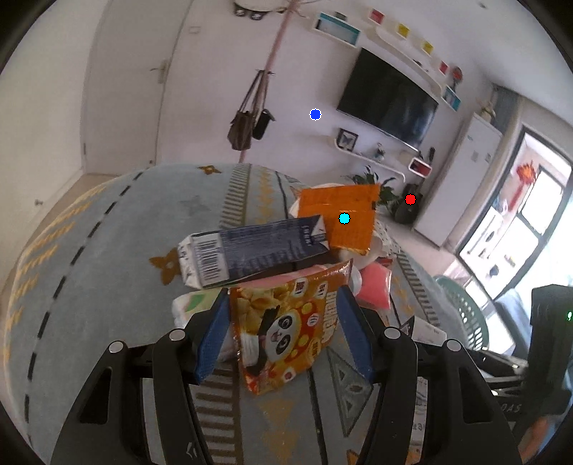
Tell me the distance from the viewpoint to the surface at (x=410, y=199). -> ~2268 millimeters
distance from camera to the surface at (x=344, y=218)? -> ~221 millimeters
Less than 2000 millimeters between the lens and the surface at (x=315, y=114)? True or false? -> true
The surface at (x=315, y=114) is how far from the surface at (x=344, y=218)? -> ~1665 millimeters
